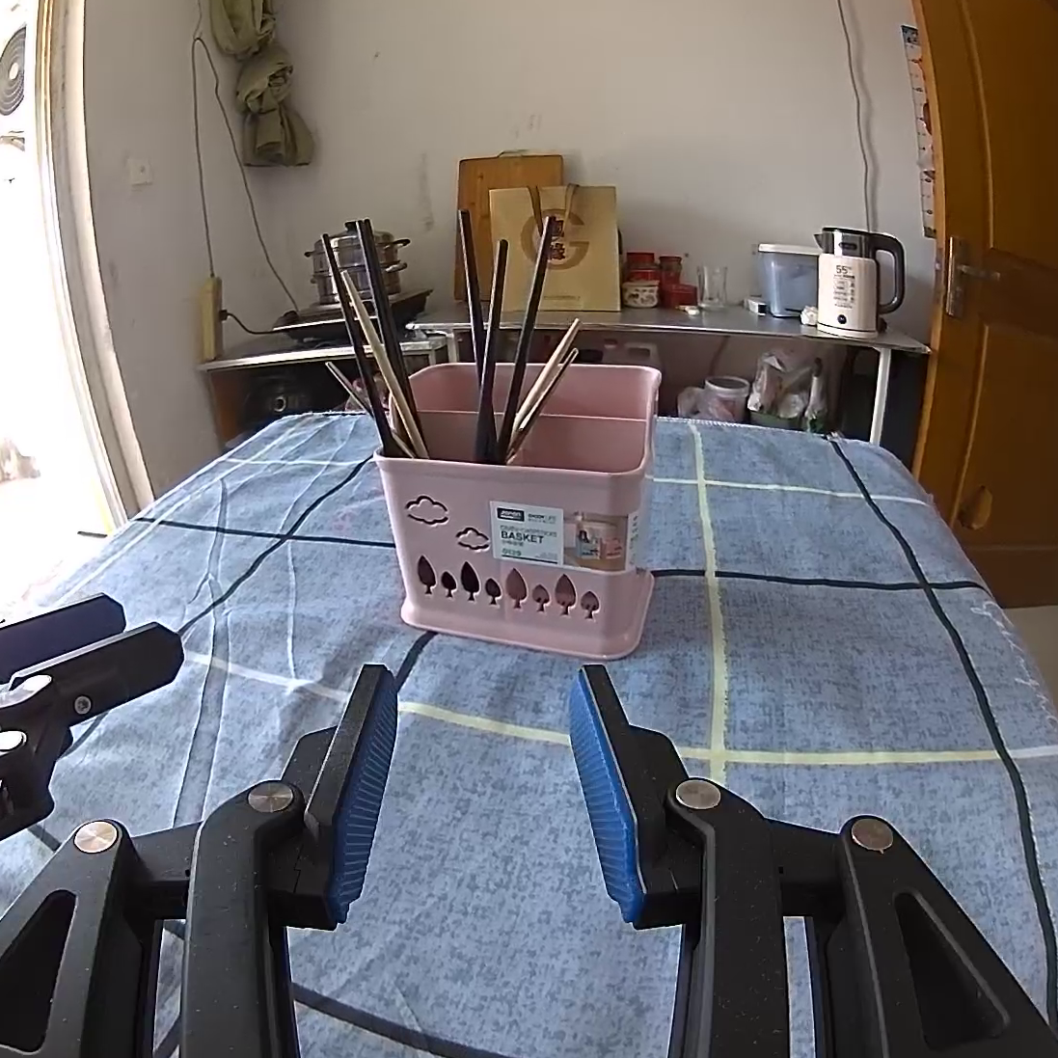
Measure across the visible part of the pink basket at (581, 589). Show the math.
Real size: about 13.8 cm
Edge pixels: (387, 506), (642, 513)
Size in pixels = sqrt((642 - 387)^2 + (513 - 506)^2) = 255 px
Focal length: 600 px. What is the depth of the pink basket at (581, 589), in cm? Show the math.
Distance from the camera = focal length * real size / size in pixels = 600 * 13.8 / 255 = 32.5 cm
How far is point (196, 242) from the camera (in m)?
1.37
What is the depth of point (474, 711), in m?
0.29
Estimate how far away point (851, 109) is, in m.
1.07
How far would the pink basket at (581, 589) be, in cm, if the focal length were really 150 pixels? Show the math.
Distance from the camera = focal length * real size / size in pixels = 150 * 13.8 / 255 = 8.1 cm
